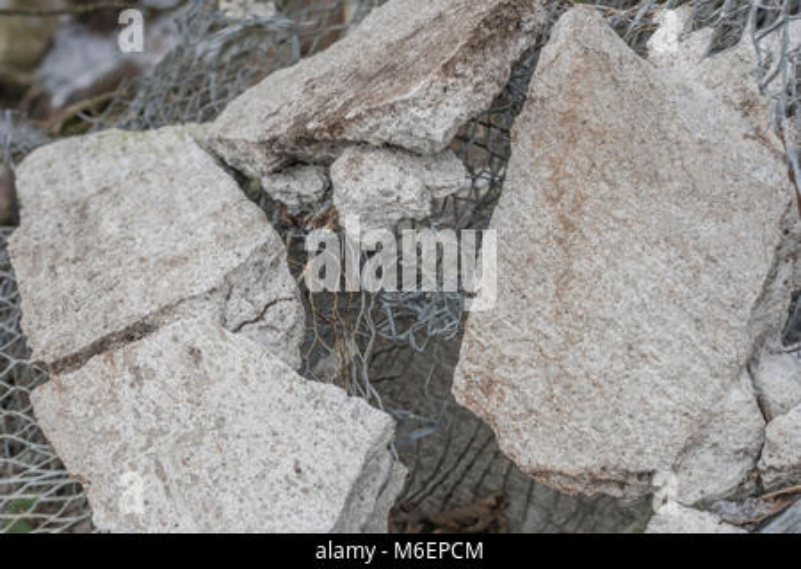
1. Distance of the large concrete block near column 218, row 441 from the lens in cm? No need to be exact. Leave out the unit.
82
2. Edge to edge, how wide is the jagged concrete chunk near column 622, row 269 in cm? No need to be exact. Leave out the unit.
21
